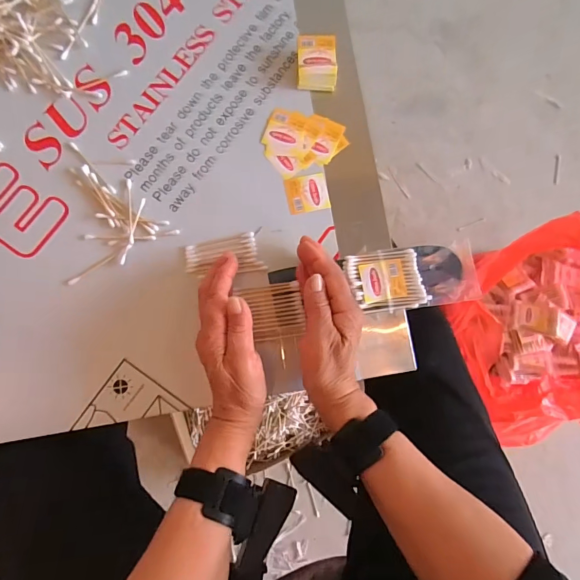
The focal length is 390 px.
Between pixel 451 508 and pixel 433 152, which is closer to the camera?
pixel 451 508

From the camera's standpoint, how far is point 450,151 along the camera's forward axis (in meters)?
0.919

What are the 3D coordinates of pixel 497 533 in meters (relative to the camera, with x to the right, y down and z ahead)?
(0.137, 0.160, 0.257)

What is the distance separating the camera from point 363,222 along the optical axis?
1.368ft

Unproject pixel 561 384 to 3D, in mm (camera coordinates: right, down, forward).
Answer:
(466, 162, 671)

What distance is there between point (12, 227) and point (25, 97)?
0.139 metres

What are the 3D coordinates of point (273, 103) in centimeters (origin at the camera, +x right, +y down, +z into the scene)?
(-1.8, -20.3, 42.5)

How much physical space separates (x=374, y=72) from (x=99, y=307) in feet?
2.717

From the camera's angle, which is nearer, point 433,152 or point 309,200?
point 309,200

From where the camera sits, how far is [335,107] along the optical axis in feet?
1.399

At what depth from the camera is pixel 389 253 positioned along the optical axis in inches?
15.86

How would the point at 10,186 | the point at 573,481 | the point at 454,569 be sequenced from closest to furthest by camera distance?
the point at 454,569 → the point at 10,186 → the point at 573,481

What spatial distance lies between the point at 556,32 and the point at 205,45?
952 millimetres

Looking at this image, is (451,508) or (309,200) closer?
(451,508)

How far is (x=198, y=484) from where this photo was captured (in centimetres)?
29.7

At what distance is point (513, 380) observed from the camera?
71.8 cm

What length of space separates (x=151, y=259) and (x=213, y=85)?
0.660 ft

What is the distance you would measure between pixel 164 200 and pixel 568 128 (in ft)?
3.284

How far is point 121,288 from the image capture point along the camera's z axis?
0.393m

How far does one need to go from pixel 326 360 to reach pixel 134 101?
0.339 m

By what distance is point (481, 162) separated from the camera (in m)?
0.916

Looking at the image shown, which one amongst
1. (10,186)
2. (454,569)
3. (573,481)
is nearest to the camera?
(454,569)

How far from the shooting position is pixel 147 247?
0.396 meters
